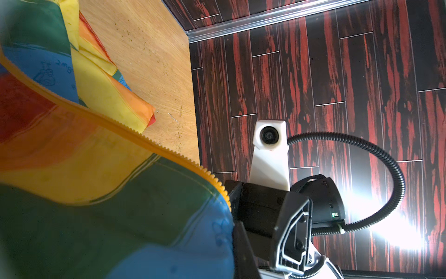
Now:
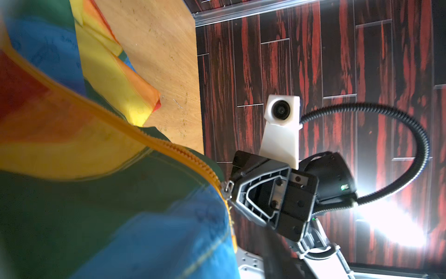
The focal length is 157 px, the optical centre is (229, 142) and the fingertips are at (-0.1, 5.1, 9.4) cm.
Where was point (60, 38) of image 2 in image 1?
[56, 62]
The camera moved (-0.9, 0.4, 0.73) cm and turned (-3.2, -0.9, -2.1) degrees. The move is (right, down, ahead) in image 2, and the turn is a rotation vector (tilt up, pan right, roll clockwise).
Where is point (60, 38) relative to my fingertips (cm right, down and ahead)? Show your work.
In image 1: (56, 62)
Lens distortion: small
With the camera's turn undone = (56, 62) rotated by (3.2, 0.9, 2.1) degrees = (59, 46)
Parallax in y = 46 − 38 = 8 px, too small to triangulate
Depth ≈ 18.0 cm
Right of the camera ≈ -19.5 cm
Down from the camera ≈ -11.2 cm
Offset = (right, down, depth) − fingertips = (-19.5, -11.2, 18.0) − (-0.1, 5.1, 9.4) = (-19.4, -16.3, 8.6) cm
Would the fingertips close on that exact spot? no
